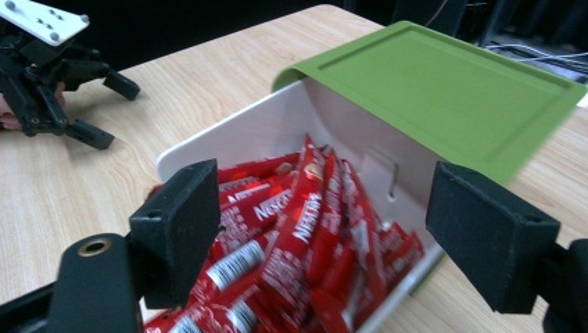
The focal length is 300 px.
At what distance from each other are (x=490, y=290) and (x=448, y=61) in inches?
7.32

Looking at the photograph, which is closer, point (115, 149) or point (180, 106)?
point (115, 149)

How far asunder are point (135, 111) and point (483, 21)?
171.3 centimetres

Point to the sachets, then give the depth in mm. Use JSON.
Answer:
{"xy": [298, 236], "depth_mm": 152}

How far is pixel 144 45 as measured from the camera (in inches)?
28.05

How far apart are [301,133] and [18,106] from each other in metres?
0.274

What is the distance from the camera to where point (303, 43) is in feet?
1.677

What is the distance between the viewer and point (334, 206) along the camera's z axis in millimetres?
185

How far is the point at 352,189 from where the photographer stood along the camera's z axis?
0.669 ft

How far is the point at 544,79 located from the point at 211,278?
23.5cm

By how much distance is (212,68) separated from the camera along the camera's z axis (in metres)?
0.460

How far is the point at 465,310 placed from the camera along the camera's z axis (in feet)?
0.712

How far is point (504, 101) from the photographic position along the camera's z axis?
0.590 ft

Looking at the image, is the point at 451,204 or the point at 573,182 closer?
the point at 451,204

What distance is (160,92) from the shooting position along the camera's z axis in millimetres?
419

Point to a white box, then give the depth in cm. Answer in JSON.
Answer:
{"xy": [278, 128], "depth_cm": 22.1}

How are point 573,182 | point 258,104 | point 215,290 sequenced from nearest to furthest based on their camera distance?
point 215,290, point 258,104, point 573,182

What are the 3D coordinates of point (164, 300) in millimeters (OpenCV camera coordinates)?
(-29, 30, 68)

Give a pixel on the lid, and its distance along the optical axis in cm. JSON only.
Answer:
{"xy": [445, 83], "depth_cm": 19.4}

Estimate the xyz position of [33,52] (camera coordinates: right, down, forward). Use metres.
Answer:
(-0.249, -0.109, 0.287)
